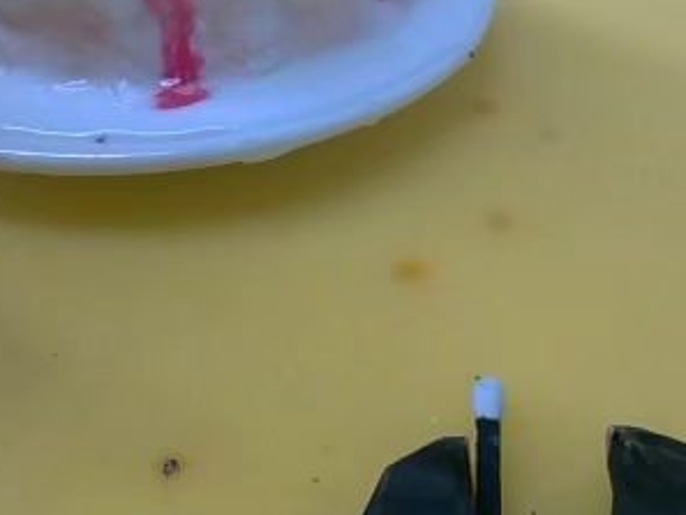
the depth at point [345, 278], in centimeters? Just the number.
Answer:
12.8
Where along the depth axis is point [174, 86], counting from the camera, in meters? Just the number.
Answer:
0.141
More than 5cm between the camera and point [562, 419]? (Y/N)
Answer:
Y
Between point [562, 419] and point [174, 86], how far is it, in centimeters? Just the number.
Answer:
7.6
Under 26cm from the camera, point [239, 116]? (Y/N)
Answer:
Y
